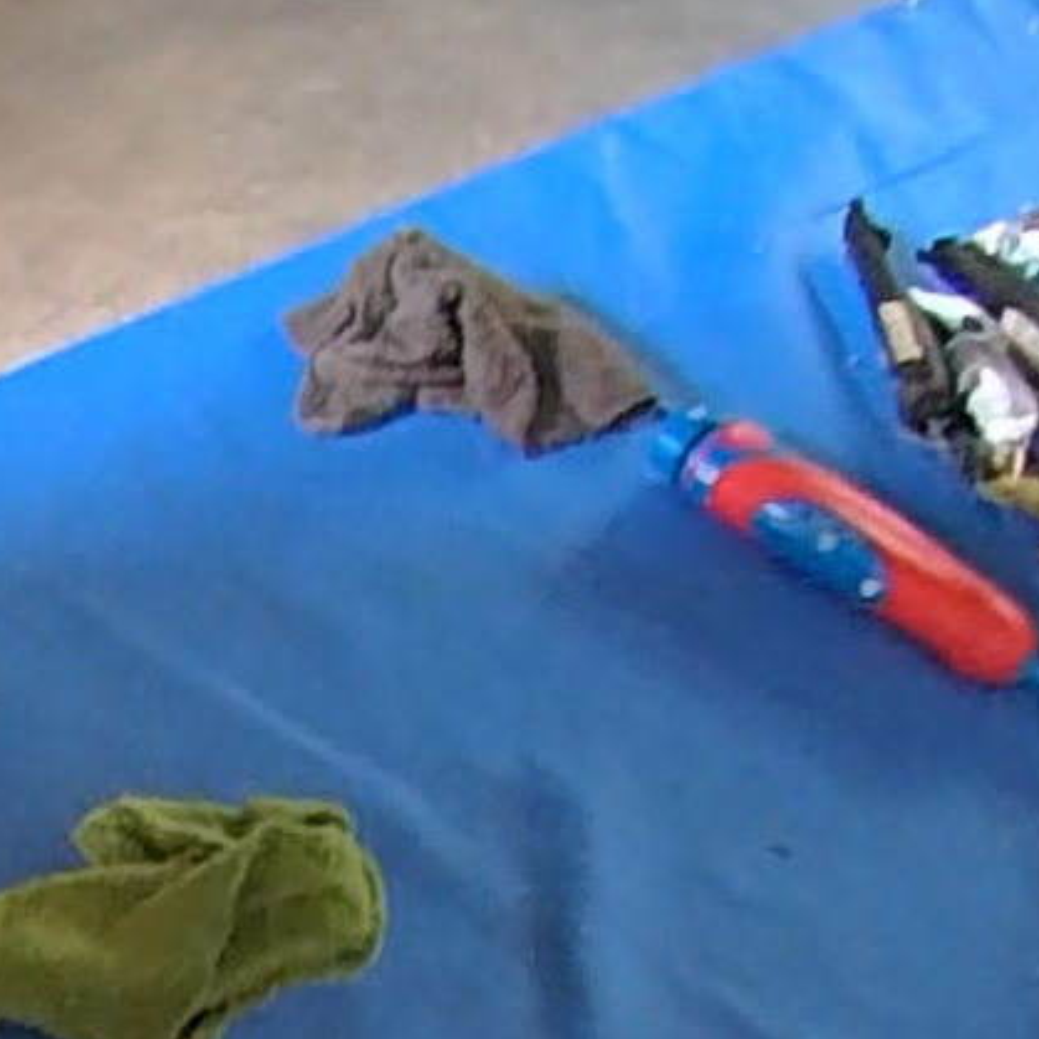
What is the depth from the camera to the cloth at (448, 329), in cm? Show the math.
Edge pixels: (283, 329), (644, 364)
Actual size across the view ≈ 12.1 cm
Size in pixels = √((644 − 283)² + (364 − 329)²) = 363 px
Focal length ≈ 1760 px
Depth = focal length × actual size ÷ size in pixels = 1760 × 12.1 ÷ 363 = 58.7 cm
